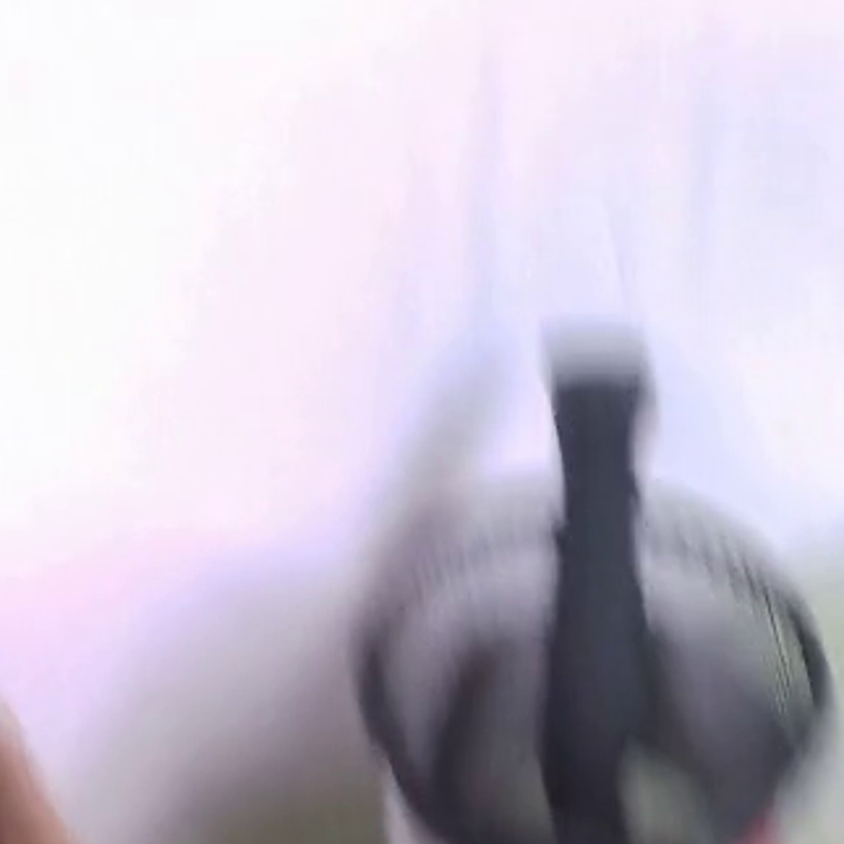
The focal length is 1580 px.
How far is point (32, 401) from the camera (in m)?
0.30
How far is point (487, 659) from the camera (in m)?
0.33
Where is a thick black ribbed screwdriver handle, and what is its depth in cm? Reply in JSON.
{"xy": [599, 633], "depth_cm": 31.7}
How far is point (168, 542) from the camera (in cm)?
32.8
